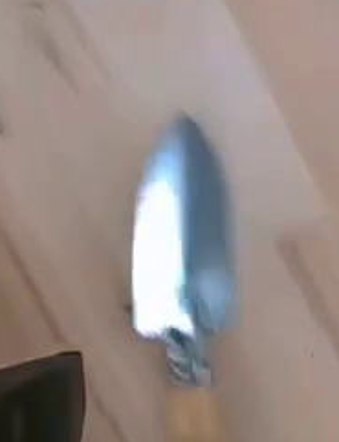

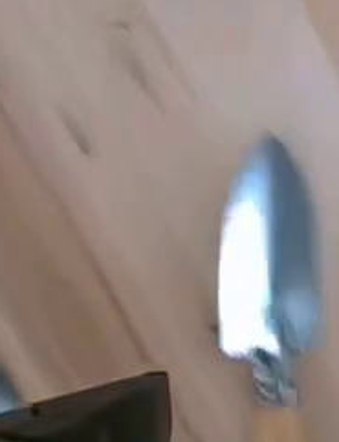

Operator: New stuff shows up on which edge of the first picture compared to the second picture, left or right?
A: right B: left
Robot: A
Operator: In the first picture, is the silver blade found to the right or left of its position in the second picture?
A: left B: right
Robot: A
